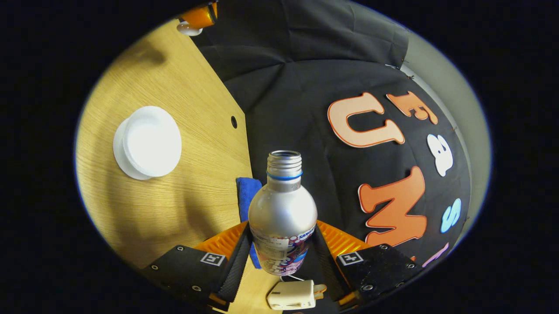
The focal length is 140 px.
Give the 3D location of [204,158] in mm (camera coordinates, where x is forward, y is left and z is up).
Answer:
(307, 186, 8)

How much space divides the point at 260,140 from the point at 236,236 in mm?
523

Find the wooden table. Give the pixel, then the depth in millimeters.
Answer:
[183, 205], 196 millimeters

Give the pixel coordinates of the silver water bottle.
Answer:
[282, 218]

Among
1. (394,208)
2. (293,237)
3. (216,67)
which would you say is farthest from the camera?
(216,67)

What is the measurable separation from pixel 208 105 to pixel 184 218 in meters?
0.35

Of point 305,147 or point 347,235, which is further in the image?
point 305,147

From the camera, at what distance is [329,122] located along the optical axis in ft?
1.70

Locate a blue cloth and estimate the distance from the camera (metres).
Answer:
(246, 192), 0.380 metres

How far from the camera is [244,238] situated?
101mm

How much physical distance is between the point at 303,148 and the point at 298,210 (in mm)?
443

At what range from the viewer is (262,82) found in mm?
641

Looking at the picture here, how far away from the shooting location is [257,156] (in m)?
0.57

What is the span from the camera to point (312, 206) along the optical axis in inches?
4.11

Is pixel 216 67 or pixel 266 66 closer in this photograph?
pixel 216 67

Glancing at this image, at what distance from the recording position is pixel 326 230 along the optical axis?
10.8cm

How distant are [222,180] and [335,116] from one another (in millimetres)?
492

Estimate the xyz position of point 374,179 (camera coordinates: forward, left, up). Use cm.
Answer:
(40.3, -31.9, -7.4)

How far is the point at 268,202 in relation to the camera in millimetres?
97

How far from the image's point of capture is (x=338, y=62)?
59.7 centimetres

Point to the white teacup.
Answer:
[151, 140]
